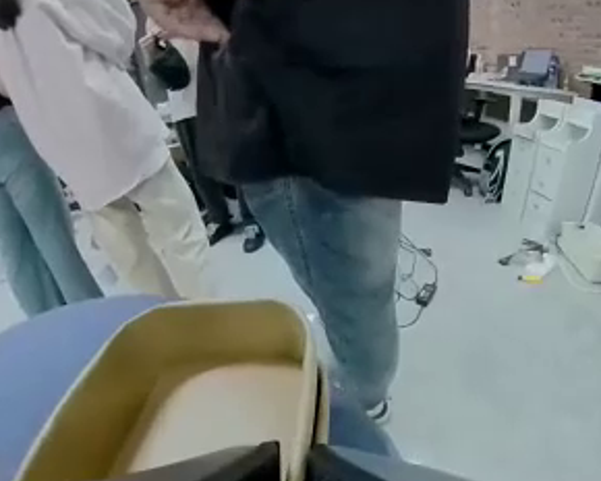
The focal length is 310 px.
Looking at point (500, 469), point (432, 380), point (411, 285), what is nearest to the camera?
point (500, 469)

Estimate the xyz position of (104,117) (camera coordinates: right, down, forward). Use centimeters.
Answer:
(-45.1, -30.3, 66.0)

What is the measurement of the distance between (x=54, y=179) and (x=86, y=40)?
1.895 feet

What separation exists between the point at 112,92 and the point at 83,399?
0.762m

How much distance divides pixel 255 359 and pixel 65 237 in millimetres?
1165

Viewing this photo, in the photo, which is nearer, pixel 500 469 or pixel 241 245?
pixel 500 469

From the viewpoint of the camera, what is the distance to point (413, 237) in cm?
163.0

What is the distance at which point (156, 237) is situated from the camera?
879 millimetres

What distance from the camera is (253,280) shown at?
1.434 meters

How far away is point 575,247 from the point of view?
1.261 metres

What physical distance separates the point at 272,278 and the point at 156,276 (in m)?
0.576

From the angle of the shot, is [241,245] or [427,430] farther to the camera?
[241,245]

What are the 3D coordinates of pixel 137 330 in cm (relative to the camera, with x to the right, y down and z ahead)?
(-8.5, 4.5, 14.7)

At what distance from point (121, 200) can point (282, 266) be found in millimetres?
831

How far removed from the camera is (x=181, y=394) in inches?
5.59

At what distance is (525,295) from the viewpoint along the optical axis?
3.722ft

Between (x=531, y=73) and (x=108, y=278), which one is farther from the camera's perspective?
(x=531, y=73)

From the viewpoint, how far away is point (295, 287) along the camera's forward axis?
1.350 meters

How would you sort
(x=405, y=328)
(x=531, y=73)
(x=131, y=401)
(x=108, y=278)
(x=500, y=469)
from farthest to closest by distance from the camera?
(x=531, y=73)
(x=108, y=278)
(x=405, y=328)
(x=500, y=469)
(x=131, y=401)

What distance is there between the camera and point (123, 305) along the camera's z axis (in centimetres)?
28.2

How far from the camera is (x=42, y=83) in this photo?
0.584m

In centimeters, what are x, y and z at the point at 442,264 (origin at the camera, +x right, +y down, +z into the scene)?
(66.1, 9.7, 139.1)

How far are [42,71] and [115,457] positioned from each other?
838 millimetres
